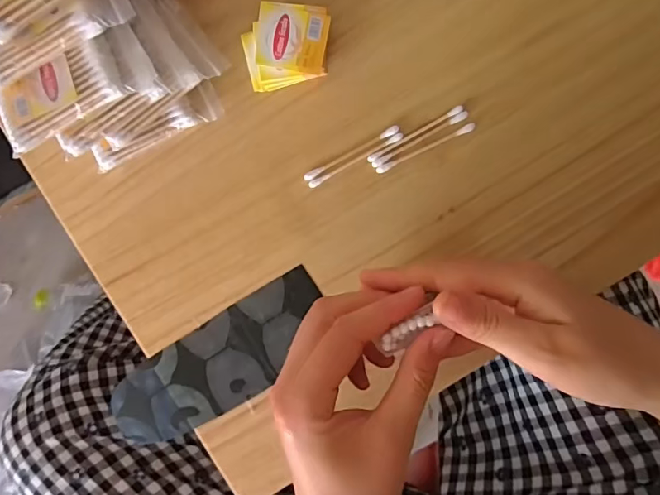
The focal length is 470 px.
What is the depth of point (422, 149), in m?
0.32
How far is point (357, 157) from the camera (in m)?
0.32
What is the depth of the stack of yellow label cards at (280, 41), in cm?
31.3
